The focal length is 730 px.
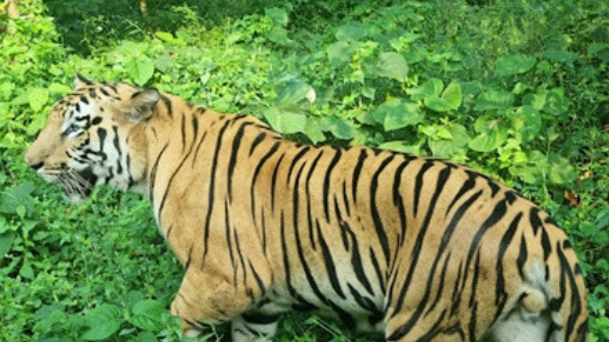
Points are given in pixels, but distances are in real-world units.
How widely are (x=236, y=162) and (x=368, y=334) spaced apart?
42.5 inches

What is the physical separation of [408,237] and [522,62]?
8.69 ft

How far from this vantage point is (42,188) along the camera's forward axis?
5.10 meters

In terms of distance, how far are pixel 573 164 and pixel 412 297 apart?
2.40 metres

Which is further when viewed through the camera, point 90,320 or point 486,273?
point 90,320

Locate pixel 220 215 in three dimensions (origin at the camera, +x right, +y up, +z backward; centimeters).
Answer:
(-38, -21, -339)

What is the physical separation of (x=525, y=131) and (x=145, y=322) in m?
2.61

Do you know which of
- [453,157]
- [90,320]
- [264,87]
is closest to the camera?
[90,320]

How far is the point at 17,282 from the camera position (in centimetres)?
407

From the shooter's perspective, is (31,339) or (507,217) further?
(31,339)

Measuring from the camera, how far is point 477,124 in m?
4.68

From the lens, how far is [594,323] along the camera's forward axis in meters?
3.27

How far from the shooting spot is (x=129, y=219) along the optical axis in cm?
452

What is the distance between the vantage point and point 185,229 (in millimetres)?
3454

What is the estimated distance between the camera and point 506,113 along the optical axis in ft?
15.2

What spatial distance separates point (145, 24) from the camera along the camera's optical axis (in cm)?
912

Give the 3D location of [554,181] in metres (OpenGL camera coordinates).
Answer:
(1.52, -0.06, -4.38)

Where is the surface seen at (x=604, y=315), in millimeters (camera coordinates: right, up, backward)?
(1418, -683, -3365)

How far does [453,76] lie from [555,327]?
11.0ft

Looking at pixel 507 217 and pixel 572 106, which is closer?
pixel 507 217

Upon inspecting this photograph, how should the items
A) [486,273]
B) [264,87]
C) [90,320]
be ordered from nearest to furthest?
1. [486,273]
2. [90,320]
3. [264,87]

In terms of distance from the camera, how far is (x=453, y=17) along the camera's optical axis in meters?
8.06

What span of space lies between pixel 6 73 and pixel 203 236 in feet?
11.5
